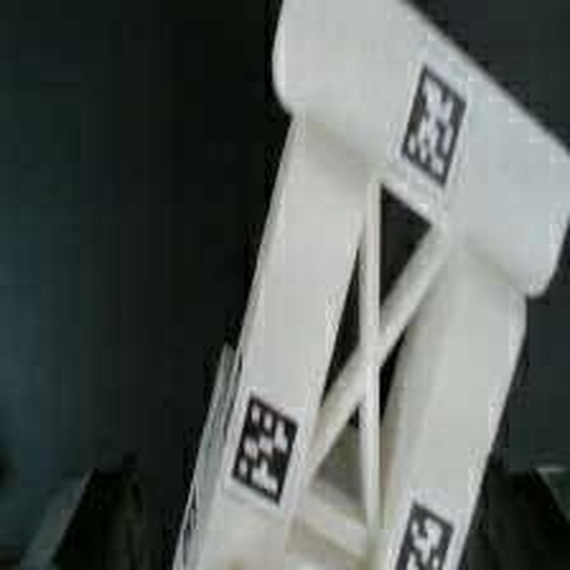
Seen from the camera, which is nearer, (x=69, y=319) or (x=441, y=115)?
(x=441, y=115)

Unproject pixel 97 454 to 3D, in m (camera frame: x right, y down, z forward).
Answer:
(-0.118, 0.061, 0.250)

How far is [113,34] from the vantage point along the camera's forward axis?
0.711 feet

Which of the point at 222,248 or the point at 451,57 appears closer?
the point at 451,57

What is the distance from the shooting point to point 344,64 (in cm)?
14.6

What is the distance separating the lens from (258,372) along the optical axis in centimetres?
14.6

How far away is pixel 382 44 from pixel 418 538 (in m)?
0.109

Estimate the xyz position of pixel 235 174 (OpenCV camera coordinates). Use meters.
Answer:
(-0.031, -0.035, 0.233)

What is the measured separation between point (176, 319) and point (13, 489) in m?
0.119

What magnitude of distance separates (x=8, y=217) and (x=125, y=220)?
0.063 meters

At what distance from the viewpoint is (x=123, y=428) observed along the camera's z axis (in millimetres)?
249

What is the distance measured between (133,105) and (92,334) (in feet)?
0.263

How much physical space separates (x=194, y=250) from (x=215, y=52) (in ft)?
0.212

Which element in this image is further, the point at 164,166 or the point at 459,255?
the point at 164,166

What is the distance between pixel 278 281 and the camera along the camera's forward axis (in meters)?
0.143

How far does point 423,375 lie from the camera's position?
162 mm

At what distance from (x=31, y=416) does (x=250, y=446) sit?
0.170 metres

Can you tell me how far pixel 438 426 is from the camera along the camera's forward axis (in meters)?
0.157

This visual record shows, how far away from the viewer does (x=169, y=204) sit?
0.232m

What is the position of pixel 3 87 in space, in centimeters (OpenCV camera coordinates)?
(-15.3, -5.8, 21.5)

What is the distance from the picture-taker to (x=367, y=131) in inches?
5.90
